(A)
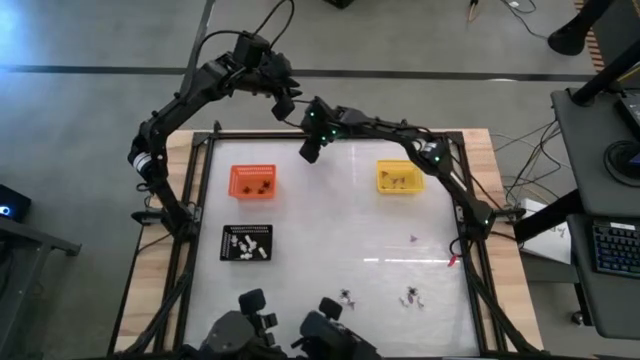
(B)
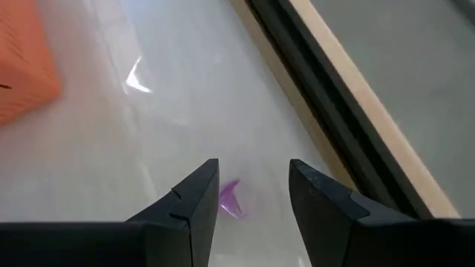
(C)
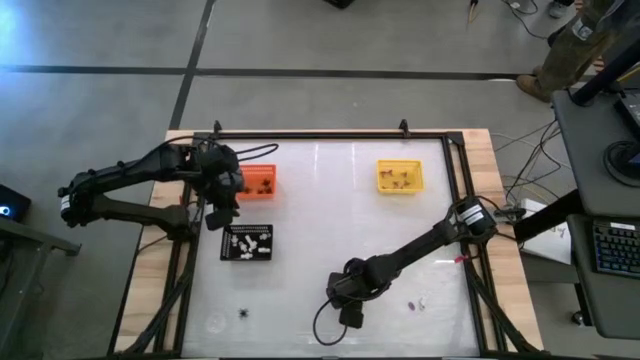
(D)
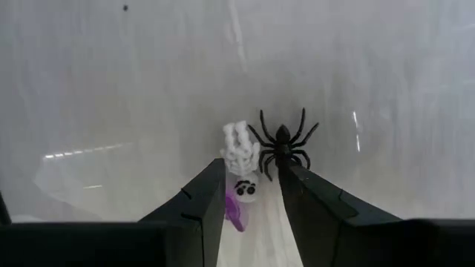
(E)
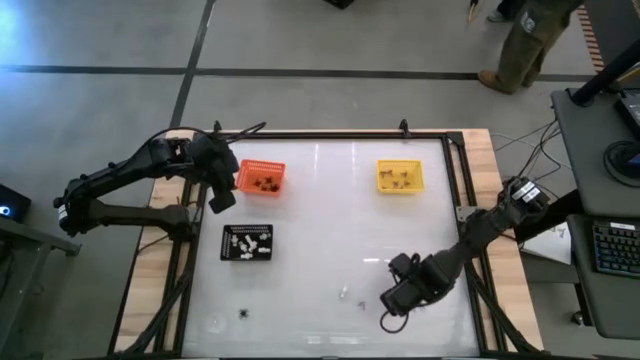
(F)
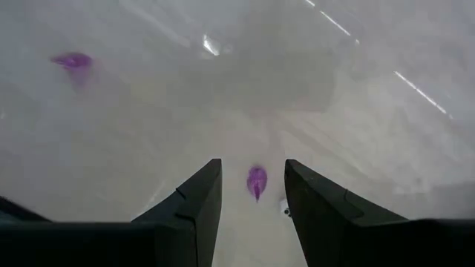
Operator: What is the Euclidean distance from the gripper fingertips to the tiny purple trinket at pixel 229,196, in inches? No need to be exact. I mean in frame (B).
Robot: 2 inches
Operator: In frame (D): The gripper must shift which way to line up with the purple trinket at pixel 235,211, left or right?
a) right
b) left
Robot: b) left
